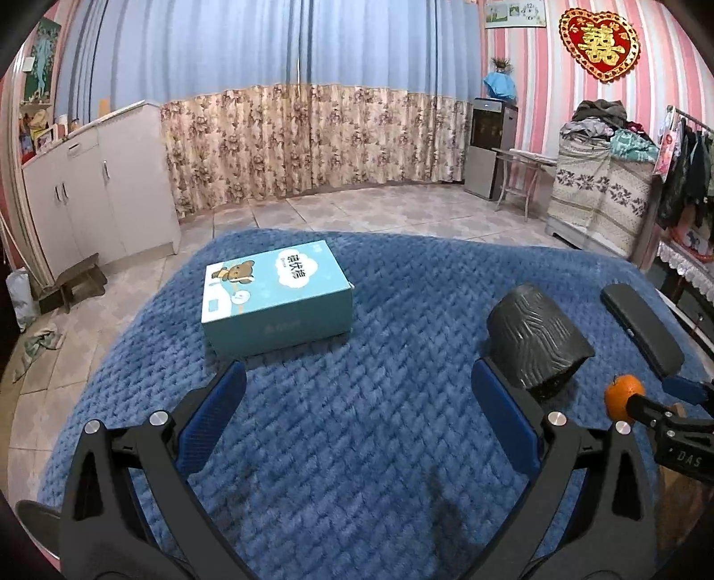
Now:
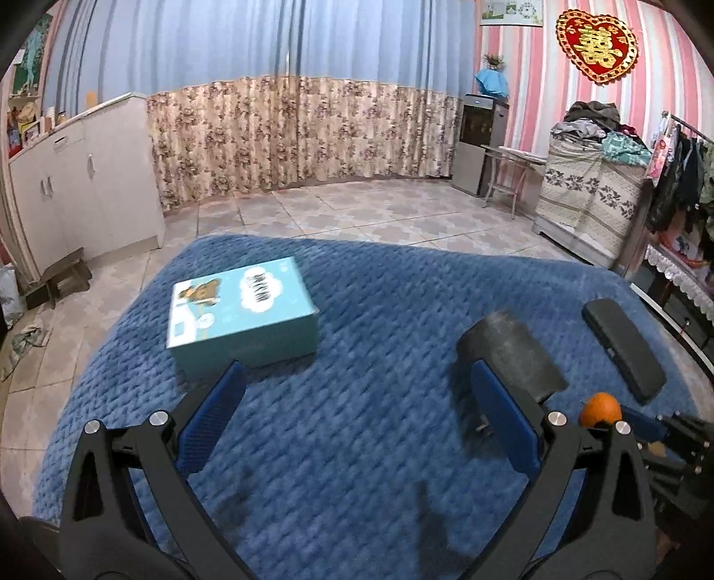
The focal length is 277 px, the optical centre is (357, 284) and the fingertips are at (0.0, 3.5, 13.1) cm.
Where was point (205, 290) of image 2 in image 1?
[238, 270]
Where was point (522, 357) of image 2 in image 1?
[551, 326]
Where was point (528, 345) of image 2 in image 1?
[555, 316]
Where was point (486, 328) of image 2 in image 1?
[514, 300]
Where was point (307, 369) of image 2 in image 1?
[342, 347]
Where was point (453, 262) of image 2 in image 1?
[475, 250]
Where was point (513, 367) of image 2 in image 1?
[543, 335]
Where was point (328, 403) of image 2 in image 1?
[365, 379]
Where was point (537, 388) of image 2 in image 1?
[568, 353]
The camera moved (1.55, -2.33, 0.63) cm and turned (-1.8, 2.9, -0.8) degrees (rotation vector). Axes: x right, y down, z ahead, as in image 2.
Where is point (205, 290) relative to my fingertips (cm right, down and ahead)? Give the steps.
In image 1: (238, 270)
Lens distortion: noticeable, but triangulation still works here
Corrected for the turn = (238, 270) rotated by (1.8, -2.9, 0.8) degrees = (221, 259)
Shift in y = 259 - 290 = -31 px
Pixels from centre = 259 - 284 = -25 px
Depth = (focal length · move down - pixels from centre · move ahead) / shift = (277 · (-2.33) - (-25) · 0.63) / (-31) = (-645.41 - (-15.75)) / (-31) = -629.66 / (-31) = 20.3 cm
Right of the camera ≈ -12.5 cm
Down from the camera ≈ 0.5 cm
From the fingertips = (right, down, depth) - fingertips = (-12.5, 0.5, 20.3) - (0.0, 3.5, 13.1) = (-12.5, -3.0, 7.2) cm
Between the fingers? no
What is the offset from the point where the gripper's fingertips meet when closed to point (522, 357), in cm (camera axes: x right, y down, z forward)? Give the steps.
In image 1: (551, 326)
Lens distortion: too large to triangulate
Estimated depth ≈ 15.4 cm
Right of the camera ≈ 10.9 cm
Down from the camera ≈ 4.8 cm
From the fingertips = (right, down, depth) - fingertips = (10.9, 4.8, 15.4) - (0.0, 3.5, 13.1) = (10.9, 1.3, 2.3) cm
Between the fingers? no
